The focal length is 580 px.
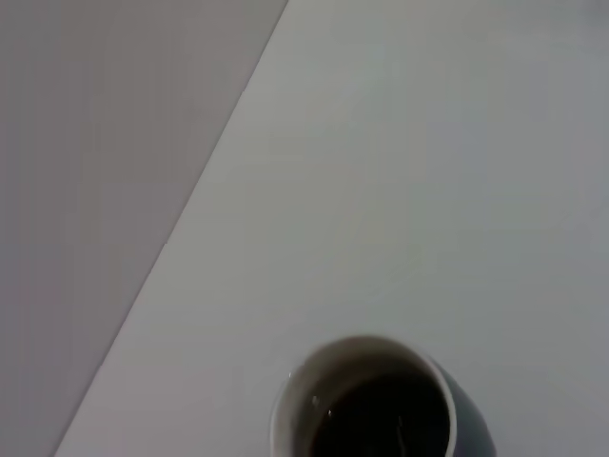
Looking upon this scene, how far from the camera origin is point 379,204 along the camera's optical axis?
427 mm

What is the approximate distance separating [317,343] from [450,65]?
0.849 ft

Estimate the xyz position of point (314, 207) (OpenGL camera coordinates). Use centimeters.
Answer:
(1.3, 1.9, -45.0)

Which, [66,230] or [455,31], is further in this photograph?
[455,31]

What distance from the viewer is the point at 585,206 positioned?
36.2 cm

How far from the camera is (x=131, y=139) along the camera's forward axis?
1.450ft

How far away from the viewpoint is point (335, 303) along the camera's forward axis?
393 millimetres

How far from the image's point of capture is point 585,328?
1.054 ft

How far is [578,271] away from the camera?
1.119ft

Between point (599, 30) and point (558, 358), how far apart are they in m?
0.27

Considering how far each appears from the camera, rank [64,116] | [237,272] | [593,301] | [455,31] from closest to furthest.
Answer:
[593,301], [64,116], [237,272], [455,31]

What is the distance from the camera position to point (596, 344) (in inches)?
12.40

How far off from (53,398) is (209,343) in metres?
0.11

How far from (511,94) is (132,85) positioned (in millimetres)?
283

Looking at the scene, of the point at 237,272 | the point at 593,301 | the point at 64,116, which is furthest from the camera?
the point at 237,272

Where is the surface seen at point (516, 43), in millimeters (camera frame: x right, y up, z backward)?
(173, 149, -465)

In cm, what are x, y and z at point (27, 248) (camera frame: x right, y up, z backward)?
(-17.2, -1.1, -37.1)

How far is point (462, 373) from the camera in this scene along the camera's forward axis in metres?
0.33

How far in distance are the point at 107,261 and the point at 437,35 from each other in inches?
13.15

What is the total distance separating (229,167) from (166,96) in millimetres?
82

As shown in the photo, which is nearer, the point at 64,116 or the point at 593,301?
the point at 593,301

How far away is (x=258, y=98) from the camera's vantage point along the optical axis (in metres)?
0.56

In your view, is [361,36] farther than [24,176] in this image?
Yes
